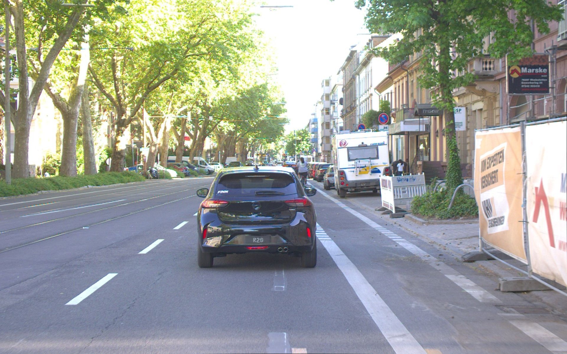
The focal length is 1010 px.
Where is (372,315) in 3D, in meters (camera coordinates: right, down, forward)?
(0.92, 1.43, 10.22)

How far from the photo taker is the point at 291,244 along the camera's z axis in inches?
528

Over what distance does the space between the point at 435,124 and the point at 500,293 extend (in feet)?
164

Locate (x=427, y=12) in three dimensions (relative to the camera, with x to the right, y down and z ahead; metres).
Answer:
(3.40, -3.75, 23.65)

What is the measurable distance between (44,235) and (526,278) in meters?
11.5

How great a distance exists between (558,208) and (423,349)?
3244mm

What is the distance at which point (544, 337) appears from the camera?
30.0ft

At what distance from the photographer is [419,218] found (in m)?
25.9

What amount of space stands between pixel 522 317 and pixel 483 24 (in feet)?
49.1

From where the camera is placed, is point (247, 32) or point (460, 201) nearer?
point (460, 201)

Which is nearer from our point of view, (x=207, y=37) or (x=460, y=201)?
(x=460, y=201)

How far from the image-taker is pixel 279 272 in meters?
14.1

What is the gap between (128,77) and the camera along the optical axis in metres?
78.3

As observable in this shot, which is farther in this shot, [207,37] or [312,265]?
[207,37]

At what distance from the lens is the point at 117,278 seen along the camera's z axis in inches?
526

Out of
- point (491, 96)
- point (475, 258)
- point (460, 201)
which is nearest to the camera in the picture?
point (475, 258)

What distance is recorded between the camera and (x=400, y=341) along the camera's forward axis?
344 inches

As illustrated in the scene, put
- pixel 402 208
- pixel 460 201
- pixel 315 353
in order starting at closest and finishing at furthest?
pixel 315 353
pixel 460 201
pixel 402 208

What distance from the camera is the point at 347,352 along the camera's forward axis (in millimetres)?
8187

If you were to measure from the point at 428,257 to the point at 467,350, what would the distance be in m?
8.10

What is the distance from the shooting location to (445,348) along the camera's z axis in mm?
8358

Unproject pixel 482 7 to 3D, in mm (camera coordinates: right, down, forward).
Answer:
(4742, -3882, 23813)

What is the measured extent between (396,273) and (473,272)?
3.95 ft
